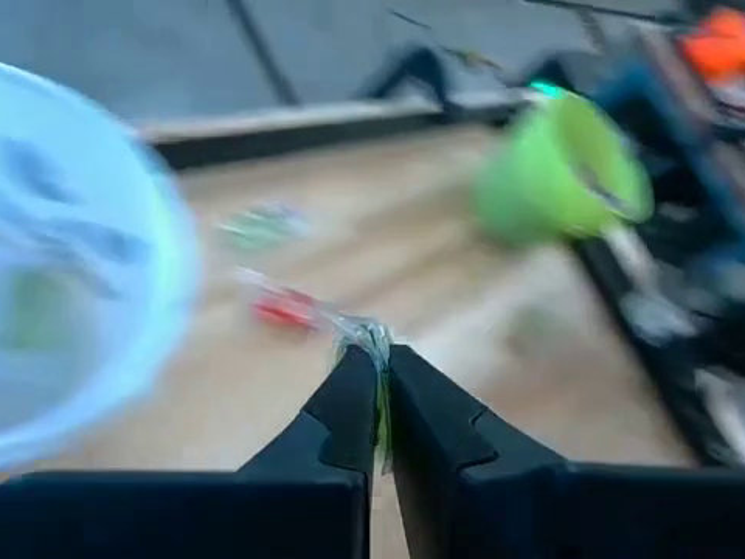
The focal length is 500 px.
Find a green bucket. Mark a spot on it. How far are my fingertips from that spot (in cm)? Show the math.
Where the fingertips would meet: at (381, 371), depth: about 11.0 cm
Green bucket: at (561, 185), depth: about 45.6 cm
Ahead = object depth - fingertip depth = 45.6 - 11.0 = 34.6 cm
Right of the fingertips: about 19.6 cm
Down from the fingertips: about -10.8 cm
Straight-line distance = sqrt(ahead^2 + right^2 + down^2) = sqrt(34.6^2 + 19.6^2 + (-10.8)^2) = 41.2 cm
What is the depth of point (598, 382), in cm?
54.1
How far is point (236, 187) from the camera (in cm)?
37.9
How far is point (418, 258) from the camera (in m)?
0.459
